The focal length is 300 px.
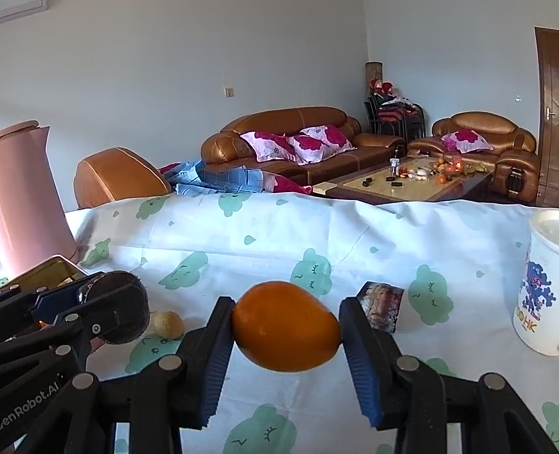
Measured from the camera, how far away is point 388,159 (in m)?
3.034

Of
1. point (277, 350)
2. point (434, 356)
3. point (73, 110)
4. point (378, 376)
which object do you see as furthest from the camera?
point (73, 110)

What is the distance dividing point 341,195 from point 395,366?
1546 millimetres

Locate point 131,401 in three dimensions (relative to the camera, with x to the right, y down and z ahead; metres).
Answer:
(-0.037, 0.043, 0.059)

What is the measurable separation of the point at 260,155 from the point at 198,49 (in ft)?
4.149

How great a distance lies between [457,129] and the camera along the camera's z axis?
118.64 inches

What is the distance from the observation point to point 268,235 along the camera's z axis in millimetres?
342

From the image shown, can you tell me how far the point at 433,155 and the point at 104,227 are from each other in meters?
3.214

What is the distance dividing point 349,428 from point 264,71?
332.4 cm

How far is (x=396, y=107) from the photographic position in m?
3.471

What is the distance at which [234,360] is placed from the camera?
0.701 feet

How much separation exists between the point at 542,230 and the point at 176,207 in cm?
41.2

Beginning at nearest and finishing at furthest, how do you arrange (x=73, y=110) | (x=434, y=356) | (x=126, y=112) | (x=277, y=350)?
1. (x=277, y=350)
2. (x=434, y=356)
3. (x=73, y=110)
4. (x=126, y=112)

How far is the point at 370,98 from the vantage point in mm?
3728

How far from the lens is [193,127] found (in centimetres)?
260.6

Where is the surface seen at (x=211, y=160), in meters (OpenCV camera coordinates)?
(-0.599, -0.580, 2.565)

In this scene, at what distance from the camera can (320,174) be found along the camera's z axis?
2373 millimetres

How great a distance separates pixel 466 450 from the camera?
5.0cm

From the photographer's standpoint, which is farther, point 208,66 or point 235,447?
point 208,66

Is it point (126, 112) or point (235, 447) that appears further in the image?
point (126, 112)

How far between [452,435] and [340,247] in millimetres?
219

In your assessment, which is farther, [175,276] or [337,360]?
[175,276]

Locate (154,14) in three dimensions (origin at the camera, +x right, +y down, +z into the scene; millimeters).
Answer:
(-1131, -1901, 2044)
